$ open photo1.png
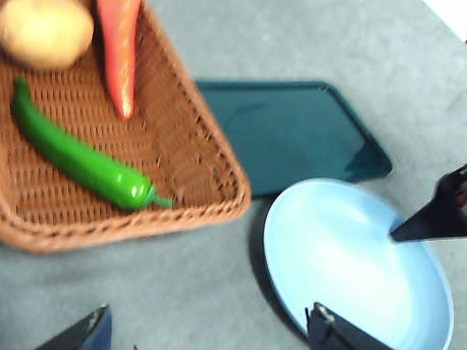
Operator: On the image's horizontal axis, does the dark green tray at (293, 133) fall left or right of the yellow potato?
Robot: right
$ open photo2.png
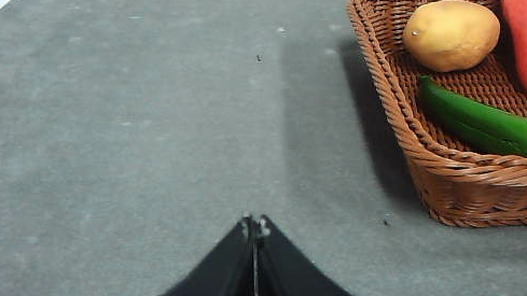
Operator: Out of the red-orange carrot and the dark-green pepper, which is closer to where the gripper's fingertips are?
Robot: the dark-green pepper
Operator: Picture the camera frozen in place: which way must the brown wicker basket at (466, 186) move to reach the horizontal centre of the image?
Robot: left
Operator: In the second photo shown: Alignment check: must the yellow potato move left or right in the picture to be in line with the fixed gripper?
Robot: left
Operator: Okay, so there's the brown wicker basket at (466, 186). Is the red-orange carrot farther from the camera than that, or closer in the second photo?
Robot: farther
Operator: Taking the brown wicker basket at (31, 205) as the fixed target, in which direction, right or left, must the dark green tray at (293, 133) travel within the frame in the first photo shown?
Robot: left
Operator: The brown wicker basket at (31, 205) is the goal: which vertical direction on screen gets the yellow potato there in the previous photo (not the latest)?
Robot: down
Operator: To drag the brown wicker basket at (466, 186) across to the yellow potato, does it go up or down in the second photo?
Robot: up
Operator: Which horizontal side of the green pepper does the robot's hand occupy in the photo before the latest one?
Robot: right
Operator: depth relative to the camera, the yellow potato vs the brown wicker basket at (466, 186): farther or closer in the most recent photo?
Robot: farther
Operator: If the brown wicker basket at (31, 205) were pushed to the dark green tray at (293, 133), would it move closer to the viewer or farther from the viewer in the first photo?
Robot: farther
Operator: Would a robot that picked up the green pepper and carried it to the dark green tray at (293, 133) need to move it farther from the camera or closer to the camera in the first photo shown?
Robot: farther
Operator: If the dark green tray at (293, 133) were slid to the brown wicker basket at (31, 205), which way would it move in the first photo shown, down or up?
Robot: down
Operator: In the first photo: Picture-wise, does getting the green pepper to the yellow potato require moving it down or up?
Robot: up
